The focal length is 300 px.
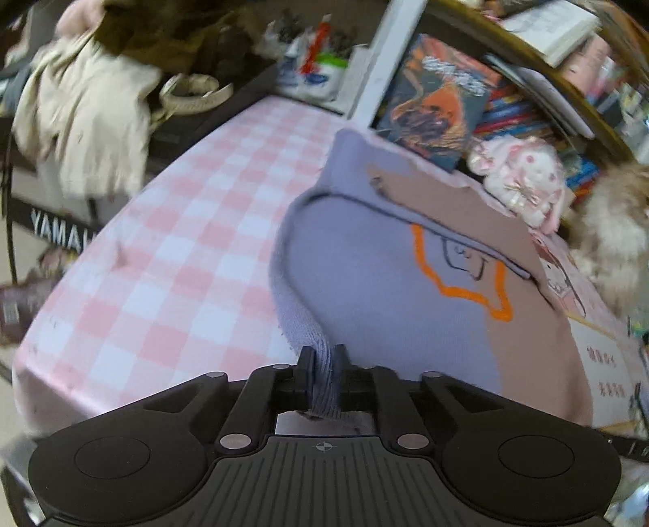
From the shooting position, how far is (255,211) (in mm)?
270

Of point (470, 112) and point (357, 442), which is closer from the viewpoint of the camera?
point (357, 442)

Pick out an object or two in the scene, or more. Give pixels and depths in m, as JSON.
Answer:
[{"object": "orange outline drawing", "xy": [466, 293], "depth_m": 0.281}]

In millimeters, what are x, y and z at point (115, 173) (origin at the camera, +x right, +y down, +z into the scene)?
(-276, -140, 311)

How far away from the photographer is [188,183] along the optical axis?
26.8 centimetres

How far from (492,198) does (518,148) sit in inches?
4.90

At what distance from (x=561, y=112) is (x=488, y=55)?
0.199 metres

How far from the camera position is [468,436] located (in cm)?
5.8

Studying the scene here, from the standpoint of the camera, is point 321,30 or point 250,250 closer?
point 250,250

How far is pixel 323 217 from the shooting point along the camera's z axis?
0.944 feet

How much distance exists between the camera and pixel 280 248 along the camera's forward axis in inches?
9.24

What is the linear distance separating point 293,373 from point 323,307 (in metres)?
0.115

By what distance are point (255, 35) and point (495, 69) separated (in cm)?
50.3

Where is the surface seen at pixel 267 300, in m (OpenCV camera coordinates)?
(-0.042, 0.015, 0.214)

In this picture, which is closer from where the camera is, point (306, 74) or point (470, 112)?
point (470, 112)

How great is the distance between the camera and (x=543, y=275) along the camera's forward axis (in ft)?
1.204

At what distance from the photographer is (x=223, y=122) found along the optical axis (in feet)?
1.234

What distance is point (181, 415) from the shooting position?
0.215 feet
